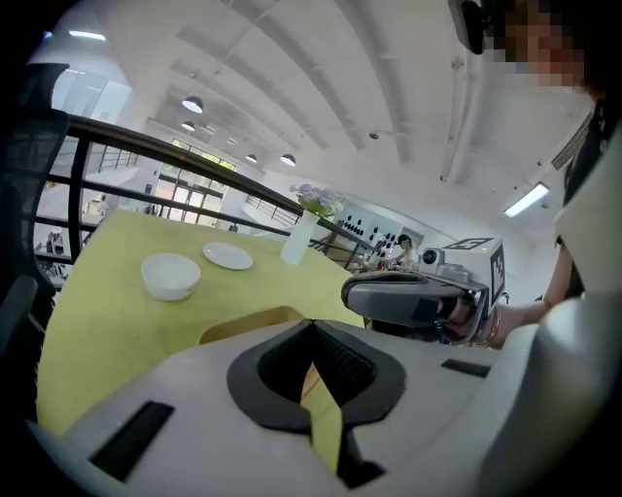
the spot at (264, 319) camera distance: 22cm.
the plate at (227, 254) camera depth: 41cm.
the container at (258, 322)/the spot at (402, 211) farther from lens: The spot at (402, 211).
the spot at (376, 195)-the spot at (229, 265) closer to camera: The spot at (229, 265).
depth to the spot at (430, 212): 300cm.
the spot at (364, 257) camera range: 241cm.
